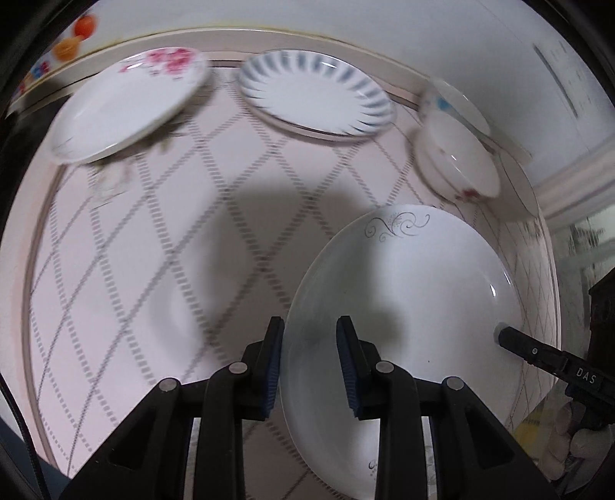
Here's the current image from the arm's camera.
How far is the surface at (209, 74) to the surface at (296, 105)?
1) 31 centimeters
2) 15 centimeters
2
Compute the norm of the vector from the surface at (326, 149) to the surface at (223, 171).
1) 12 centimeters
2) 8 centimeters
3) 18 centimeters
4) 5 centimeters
1
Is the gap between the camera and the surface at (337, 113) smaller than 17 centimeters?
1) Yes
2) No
2
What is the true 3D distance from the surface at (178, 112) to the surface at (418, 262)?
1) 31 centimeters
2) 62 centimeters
1
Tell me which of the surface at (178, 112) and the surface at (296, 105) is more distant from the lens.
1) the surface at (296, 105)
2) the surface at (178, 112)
1
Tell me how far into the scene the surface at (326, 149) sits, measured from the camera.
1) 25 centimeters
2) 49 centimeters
1
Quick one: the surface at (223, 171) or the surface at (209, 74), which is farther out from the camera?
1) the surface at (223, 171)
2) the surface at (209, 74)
2
